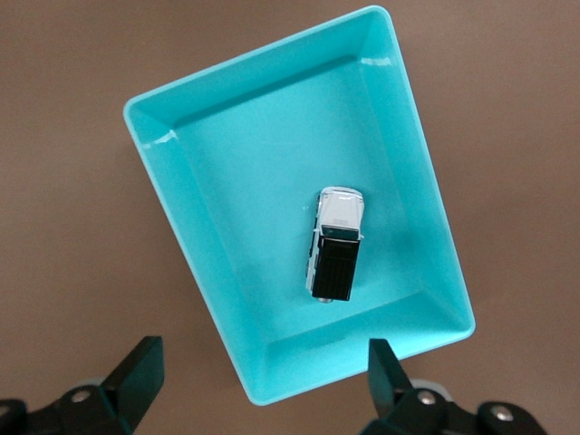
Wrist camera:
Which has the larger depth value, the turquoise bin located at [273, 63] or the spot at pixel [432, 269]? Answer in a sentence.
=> When the turquoise bin located at [273, 63] and the spot at pixel [432, 269] are compared by camera distance, the farther is the spot at pixel [432, 269].
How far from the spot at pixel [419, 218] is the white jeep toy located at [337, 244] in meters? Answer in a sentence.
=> The white jeep toy located at [337, 244] and the spot at pixel [419, 218] sit about 0.096 metres from each other.
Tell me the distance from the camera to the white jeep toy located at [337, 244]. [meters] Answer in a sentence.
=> Judging by eye, the white jeep toy located at [337, 244] is 0.377 metres from the camera.
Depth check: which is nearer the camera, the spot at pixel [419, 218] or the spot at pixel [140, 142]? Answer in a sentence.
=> Of the spot at pixel [419, 218] and the spot at pixel [140, 142], the camera is closer to the spot at pixel [140, 142].
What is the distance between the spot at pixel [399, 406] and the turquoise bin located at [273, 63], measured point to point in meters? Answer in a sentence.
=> The Euclidean distance from the spot at pixel [399, 406] to the turquoise bin located at [273, 63] measures 0.309 metres.
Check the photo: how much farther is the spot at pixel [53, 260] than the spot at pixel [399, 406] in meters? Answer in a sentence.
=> Depth-wise, the spot at pixel [53, 260] exceeds the spot at pixel [399, 406] by 0.321 metres.
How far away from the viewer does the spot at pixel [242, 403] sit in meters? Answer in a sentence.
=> The distance from the camera to the spot at pixel [242, 403] is 0.469 metres.
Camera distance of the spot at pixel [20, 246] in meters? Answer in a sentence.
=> The camera is separated from the spot at pixel [20, 246] by 0.421 metres.
